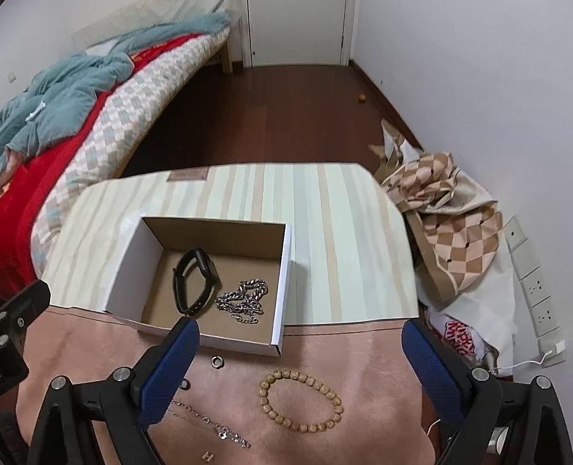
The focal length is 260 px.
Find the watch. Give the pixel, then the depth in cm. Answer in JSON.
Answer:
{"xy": [196, 282], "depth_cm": 28.8}

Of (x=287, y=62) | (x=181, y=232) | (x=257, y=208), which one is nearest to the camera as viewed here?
(x=181, y=232)

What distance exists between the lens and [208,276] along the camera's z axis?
26.4 centimetres

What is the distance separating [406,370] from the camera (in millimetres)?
222

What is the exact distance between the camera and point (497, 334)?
0.42 m

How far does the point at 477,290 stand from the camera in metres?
0.54

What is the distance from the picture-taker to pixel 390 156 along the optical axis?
0.77 meters

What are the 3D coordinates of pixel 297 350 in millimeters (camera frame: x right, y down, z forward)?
(10, 120, 242)

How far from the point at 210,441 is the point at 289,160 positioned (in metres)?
1.05

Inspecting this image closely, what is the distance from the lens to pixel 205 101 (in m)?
1.51

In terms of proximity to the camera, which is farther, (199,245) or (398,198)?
(398,198)

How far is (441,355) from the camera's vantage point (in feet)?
0.23

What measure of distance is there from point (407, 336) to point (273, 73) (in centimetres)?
215.0

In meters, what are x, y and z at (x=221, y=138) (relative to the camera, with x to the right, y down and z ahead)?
(-0.333, -0.478, 1.221)

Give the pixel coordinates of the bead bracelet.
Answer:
(302, 400)

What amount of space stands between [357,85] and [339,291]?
1839 mm

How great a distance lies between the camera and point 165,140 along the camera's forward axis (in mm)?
1250

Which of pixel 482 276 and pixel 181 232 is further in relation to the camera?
pixel 482 276

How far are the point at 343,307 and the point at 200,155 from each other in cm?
109.5
